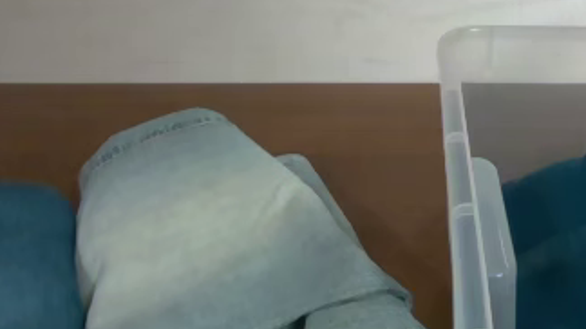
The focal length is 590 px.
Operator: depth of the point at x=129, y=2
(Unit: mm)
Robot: 629 mm
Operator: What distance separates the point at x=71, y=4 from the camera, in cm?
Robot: 64.3 cm
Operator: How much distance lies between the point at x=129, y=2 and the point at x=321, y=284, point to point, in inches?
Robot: 17.7 in
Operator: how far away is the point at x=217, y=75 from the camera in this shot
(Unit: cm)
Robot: 65.1 cm
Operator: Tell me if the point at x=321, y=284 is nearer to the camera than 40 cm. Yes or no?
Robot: yes
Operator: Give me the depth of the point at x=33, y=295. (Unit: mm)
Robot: 300 mm
